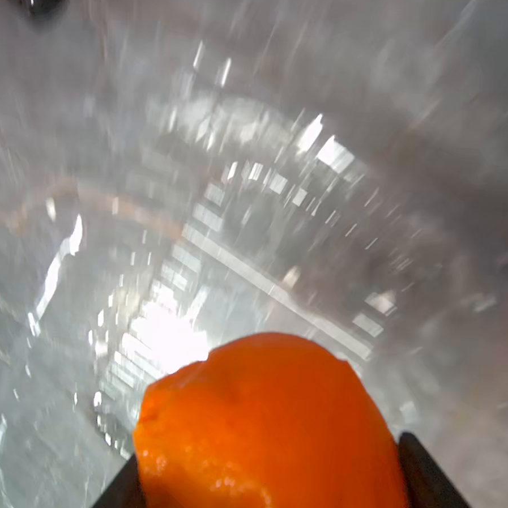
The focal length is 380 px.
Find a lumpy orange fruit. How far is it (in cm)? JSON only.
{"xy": [273, 476], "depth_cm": 6.3}
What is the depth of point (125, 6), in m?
0.215
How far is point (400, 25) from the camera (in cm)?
19.2
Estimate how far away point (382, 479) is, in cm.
7.1
